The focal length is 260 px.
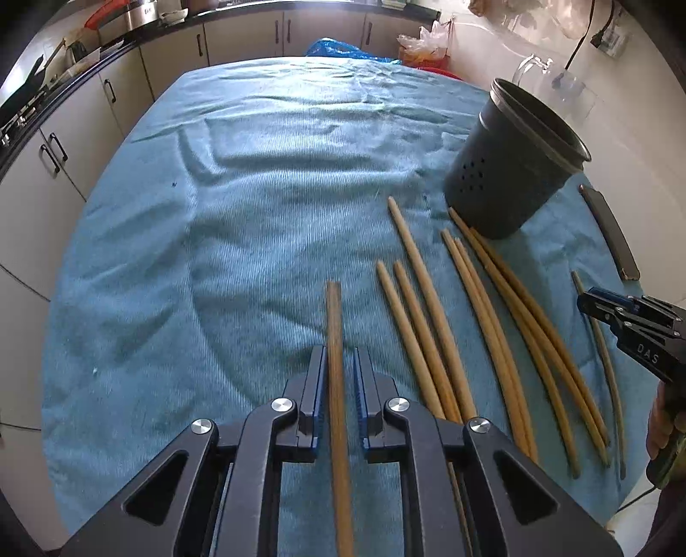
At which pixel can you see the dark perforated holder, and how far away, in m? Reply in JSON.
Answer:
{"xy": [510, 172], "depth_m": 0.127}

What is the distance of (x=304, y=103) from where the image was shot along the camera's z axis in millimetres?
233

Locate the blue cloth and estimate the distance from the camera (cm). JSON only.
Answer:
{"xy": [257, 214], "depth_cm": 16.2}

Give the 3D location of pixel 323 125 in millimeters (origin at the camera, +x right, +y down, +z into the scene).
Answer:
(-16, -151, 215)

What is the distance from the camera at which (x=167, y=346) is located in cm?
12.0

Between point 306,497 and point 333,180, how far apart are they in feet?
0.656

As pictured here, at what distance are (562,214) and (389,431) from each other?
0.311 metres

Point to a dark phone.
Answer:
(609, 232)

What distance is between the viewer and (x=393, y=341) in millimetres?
138

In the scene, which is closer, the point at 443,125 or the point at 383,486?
the point at 383,486

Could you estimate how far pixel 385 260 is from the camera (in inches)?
6.25

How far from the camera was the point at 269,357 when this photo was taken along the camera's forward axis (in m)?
0.127

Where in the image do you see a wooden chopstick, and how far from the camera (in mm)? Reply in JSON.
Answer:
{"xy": [335, 326], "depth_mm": 135}

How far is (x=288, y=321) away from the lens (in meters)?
0.136

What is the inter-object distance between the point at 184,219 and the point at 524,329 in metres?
0.245

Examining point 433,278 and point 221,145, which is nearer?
point 433,278

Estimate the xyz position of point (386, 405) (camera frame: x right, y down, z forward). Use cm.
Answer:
(1.4, 3.8, 7.6)

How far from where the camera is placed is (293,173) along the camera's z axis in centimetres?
18.1

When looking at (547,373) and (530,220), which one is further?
(530,220)

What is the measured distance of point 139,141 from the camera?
0.191 metres

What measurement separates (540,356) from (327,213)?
17.6 centimetres
